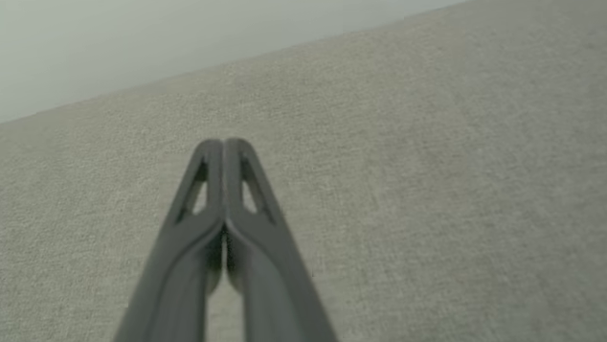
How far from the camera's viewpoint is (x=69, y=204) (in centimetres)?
30.5

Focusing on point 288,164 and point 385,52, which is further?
point 385,52

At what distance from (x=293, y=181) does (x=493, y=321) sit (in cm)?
12.2

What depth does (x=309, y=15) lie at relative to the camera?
0.61 metres

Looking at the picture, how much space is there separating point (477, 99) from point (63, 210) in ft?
0.91

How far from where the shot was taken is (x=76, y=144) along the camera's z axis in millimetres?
372

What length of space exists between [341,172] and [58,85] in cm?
55.3

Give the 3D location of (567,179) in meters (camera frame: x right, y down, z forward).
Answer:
(0.124, 0.003, 0.247)

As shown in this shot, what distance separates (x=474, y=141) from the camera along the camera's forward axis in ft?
0.91

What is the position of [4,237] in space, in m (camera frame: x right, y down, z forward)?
(-0.201, 0.046, 0.291)

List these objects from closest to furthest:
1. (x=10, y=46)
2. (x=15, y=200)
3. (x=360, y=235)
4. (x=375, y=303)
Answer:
1. (x=375, y=303)
2. (x=360, y=235)
3. (x=15, y=200)
4. (x=10, y=46)

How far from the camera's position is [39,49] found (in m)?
0.61

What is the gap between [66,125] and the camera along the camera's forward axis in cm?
41.0

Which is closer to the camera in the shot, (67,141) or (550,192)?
(550,192)

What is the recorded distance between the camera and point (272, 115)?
0.34 m

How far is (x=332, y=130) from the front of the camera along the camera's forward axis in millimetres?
310

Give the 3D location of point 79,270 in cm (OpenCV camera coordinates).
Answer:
(-12.8, 5.8, 25.7)

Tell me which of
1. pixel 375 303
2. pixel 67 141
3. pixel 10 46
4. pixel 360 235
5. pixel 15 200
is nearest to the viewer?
pixel 375 303

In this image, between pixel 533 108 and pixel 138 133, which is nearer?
pixel 533 108

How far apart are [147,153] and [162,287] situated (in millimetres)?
281

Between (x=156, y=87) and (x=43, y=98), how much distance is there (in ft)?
1.11

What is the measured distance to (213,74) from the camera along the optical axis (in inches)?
16.95

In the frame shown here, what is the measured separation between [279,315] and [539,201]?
0.20 metres
